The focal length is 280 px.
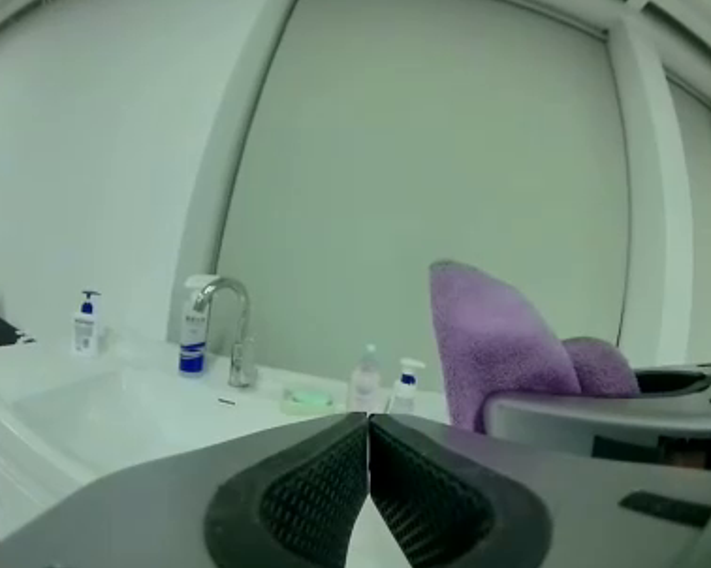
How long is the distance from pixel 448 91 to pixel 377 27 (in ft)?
1.376

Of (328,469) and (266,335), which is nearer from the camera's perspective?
(328,469)

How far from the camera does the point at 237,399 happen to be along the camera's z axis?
23.24 inches

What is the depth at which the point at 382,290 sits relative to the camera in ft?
2.891

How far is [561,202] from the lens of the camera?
2.884 feet

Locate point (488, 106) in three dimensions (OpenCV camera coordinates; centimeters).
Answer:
(49.0, -66.1, 88.8)

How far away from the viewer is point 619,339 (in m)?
0.865

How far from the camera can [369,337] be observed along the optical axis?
0.879 metres

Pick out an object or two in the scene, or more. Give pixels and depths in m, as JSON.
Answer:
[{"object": "towel", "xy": [503, 341], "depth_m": 0.116}]

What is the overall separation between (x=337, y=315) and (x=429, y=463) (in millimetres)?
819

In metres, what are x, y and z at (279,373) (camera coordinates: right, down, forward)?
(-0.195, 0.229, 0.700)

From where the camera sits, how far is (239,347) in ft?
2.027

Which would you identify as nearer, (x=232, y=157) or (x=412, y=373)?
(x=412, y=373)

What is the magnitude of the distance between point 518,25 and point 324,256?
1.368 meters

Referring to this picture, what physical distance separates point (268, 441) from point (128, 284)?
3.005 ft

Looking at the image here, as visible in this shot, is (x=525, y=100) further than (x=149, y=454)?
Yes

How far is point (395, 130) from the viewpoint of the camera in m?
0.892

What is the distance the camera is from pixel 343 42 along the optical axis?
90.8 cm
